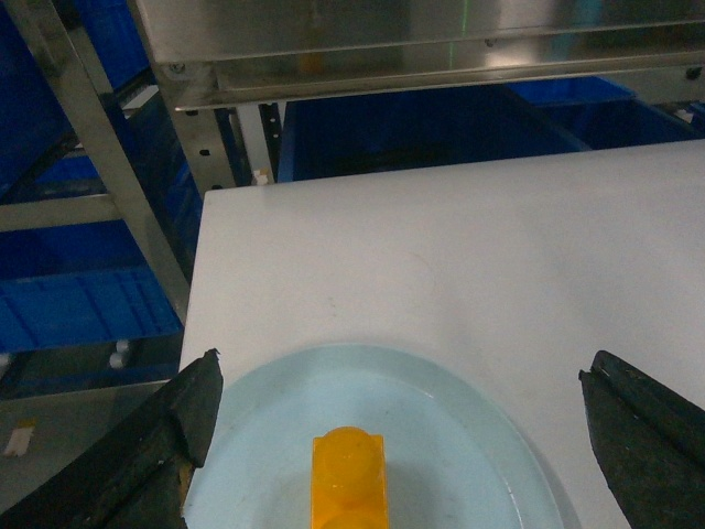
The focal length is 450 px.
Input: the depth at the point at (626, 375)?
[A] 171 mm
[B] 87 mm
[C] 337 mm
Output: [B]
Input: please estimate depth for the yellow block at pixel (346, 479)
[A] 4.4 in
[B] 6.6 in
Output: [B]
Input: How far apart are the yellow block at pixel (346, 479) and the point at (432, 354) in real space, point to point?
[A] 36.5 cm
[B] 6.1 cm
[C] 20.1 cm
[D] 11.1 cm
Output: [D]
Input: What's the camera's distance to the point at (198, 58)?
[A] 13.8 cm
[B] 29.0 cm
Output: [B]
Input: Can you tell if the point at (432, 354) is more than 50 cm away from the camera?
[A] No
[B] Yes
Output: [A]
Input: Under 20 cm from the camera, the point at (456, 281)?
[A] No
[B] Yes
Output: [A]
